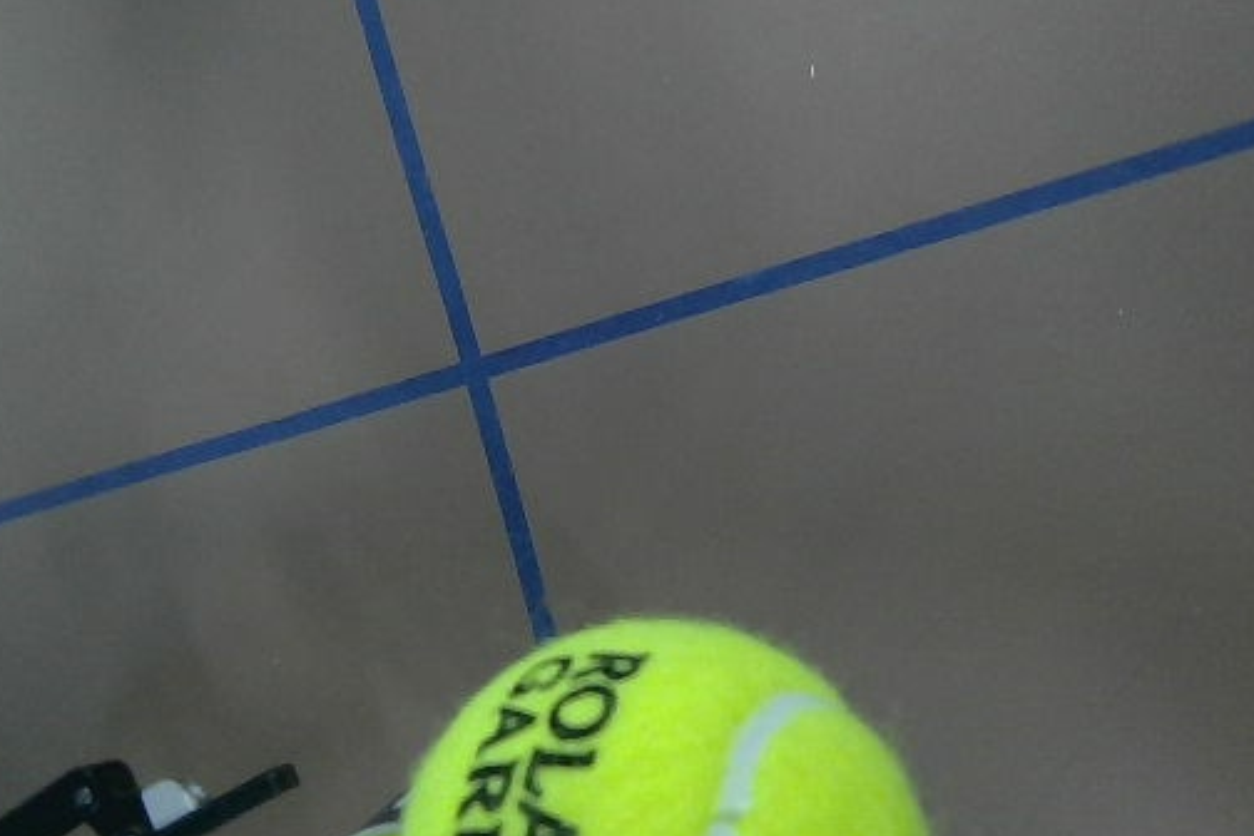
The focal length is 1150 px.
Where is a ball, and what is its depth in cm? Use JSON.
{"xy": [655, 770], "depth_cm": 12.6}
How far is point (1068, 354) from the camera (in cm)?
43.1
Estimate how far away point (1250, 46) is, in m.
0.418
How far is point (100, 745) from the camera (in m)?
0.543
